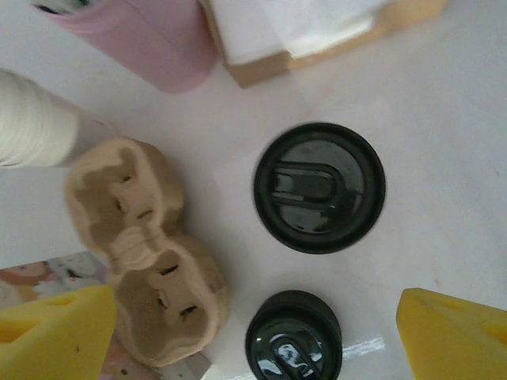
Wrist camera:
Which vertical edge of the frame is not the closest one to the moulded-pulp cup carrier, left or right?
right
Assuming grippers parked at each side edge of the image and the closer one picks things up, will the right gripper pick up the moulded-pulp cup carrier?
no
